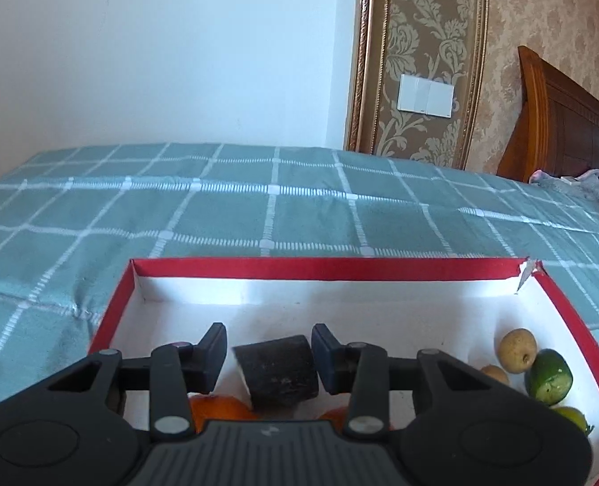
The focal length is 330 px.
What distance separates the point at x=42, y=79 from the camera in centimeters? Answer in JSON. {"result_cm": 50}
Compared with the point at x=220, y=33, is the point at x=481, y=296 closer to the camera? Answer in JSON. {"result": true}
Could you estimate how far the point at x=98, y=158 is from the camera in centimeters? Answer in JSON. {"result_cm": 43}
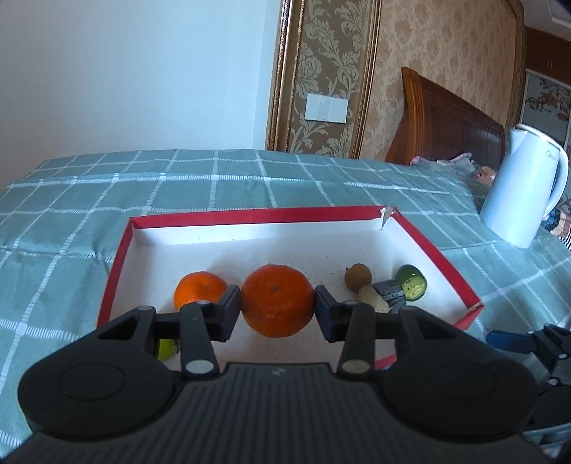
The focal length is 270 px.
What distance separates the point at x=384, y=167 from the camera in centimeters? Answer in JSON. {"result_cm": 61}
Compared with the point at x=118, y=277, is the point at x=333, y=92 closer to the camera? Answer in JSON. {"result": false}
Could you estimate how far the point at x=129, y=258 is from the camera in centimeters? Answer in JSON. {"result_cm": 22}
